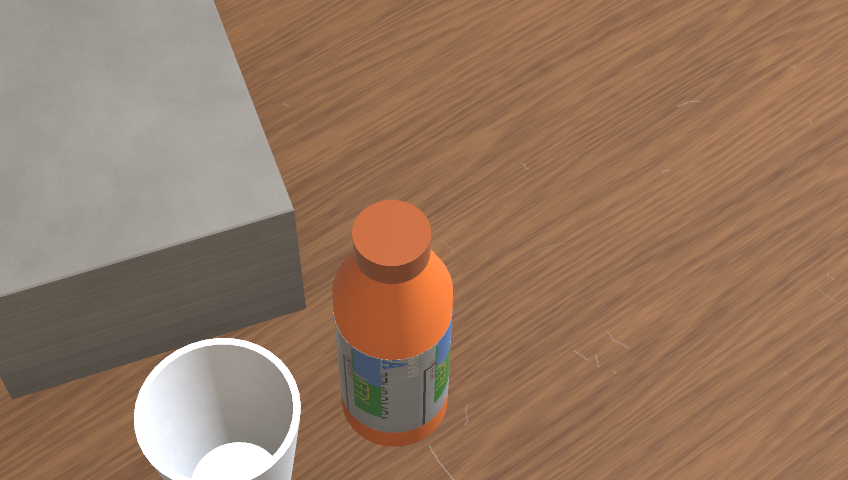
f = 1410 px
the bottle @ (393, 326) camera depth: 55.3 cm
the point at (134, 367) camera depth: 66.0 cm
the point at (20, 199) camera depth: 60.7 cm
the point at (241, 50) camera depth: 76.5 cm
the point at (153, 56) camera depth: 65.1 cm
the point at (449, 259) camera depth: 69.4 cm
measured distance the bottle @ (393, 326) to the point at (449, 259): 14.5 cm
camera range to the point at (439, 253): 69.6 cm
